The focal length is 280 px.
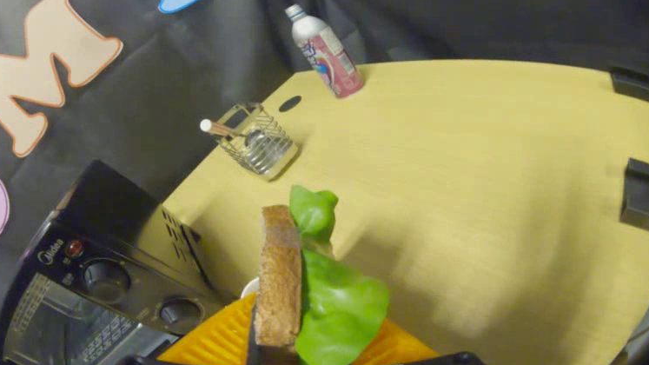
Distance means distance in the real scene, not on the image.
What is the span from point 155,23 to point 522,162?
69.5 centimetres

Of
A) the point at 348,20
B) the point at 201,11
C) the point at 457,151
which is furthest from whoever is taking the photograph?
the point at 348,20

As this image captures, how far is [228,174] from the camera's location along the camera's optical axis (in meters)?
0.450

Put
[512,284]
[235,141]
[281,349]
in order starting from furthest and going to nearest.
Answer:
[235,141] > [512,284] > [281,349]

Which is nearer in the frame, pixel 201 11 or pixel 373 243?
pixel 373 243

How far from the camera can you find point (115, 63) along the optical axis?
1.395 ft

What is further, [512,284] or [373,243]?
[373,243]

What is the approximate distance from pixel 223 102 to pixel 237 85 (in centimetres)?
5.7

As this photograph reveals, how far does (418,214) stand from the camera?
22.5 centimetres

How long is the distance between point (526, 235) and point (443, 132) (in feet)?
0.498

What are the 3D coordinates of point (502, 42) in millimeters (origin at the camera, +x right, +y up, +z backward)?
(493, 429, -566)

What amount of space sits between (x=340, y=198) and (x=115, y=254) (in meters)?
0.208

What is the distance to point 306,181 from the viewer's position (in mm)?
331

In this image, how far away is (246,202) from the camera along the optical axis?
36.5cm

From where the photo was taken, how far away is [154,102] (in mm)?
509

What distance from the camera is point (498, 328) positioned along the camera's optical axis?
0.423ft

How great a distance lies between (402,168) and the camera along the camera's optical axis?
269 millimetres

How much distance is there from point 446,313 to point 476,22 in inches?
30.56

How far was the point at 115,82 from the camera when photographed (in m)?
0.439

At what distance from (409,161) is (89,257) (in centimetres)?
27.8

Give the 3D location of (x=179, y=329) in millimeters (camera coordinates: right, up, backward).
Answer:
(-105, -127, -165)

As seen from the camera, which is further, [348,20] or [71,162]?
[348,20]

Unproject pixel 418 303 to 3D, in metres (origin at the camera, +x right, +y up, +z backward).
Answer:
(0.066, -0.095, -0.173)
